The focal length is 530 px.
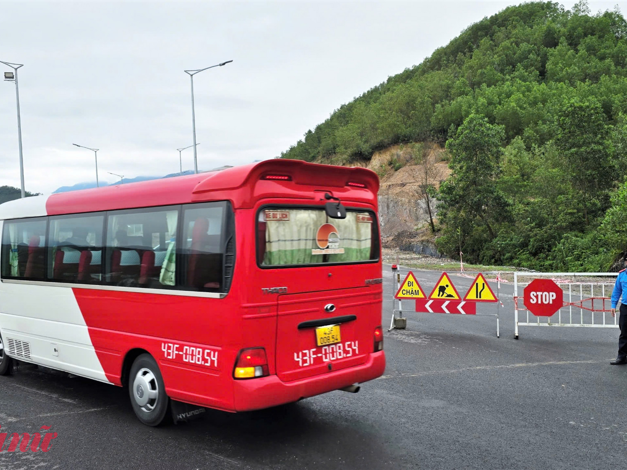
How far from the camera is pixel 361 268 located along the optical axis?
5.90m

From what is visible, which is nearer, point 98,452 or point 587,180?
point 98,452

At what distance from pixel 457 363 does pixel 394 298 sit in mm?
3215

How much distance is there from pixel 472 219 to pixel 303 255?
122ft

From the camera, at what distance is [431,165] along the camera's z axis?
60.6m

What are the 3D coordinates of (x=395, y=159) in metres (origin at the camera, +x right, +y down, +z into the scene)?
(10.71, -9.84, 69.09)

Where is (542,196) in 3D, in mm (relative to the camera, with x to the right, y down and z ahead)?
(16286, -2715, 37120)

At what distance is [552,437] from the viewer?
513cm

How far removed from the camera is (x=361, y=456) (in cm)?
475

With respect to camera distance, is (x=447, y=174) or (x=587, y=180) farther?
(x=447, y=174)

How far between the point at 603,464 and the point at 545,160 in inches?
1615

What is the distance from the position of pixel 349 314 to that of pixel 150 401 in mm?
2321

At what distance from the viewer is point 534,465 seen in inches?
176

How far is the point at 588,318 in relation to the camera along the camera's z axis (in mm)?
13033

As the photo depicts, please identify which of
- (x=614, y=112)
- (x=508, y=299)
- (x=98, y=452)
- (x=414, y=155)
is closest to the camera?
(x=98, y=452)

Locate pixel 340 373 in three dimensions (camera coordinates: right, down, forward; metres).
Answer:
(0.28, 1.43, 5.50)

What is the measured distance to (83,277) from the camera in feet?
21.6

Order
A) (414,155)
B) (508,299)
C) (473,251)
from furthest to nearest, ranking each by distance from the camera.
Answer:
(414,155) > (473,251) > (508,299)

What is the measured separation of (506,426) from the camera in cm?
544

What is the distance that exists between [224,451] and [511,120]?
6530 centimetres

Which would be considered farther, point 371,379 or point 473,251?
point 473,251

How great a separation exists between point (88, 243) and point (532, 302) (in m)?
7.90

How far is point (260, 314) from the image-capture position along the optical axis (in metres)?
4.87
